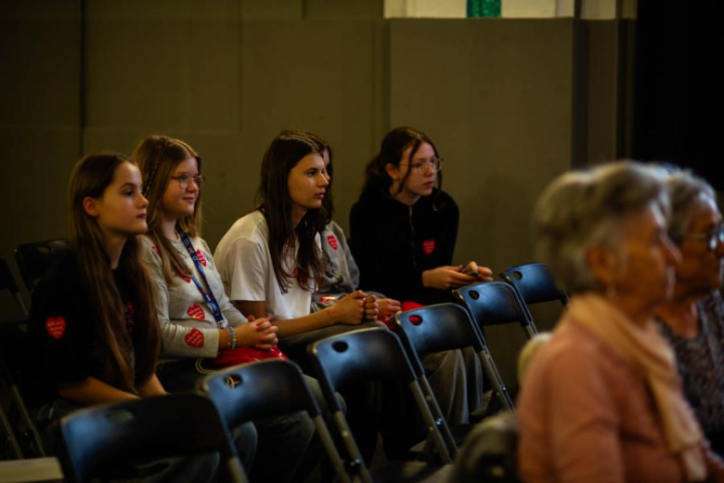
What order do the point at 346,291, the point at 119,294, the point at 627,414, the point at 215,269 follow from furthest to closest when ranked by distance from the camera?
the point at 346,291 > the point at 215,269 > the point at 119,294 > the point at 627,414

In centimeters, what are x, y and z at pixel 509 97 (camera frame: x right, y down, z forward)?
(78, -76, 550)

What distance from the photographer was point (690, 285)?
2.57 metres

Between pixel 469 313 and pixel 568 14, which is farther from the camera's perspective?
pixel 568 14

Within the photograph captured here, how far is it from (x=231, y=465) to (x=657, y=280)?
111 centimetres

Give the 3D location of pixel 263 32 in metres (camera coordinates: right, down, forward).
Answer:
(-0.52, -1.10, 5.45)

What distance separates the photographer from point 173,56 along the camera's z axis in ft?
18.0

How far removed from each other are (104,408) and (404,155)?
2.81 metres

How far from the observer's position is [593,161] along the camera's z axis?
5637mm

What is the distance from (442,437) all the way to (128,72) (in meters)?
3.10

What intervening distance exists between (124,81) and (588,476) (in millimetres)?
4260

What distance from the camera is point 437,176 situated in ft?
17.2

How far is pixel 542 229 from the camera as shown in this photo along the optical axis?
193cm

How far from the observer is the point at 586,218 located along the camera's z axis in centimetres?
186

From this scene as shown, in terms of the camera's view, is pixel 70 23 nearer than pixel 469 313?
No

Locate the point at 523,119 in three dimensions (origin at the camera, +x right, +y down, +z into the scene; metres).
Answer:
(0.86, -0.65, 5.52)

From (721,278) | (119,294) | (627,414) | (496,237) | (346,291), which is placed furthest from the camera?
(496,237)

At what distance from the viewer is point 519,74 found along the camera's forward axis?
549 centimetres

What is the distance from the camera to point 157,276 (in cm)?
353

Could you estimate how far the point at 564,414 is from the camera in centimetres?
179

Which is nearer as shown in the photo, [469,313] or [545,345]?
[545,345]

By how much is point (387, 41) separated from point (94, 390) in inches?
120

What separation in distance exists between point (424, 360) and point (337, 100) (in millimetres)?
1825
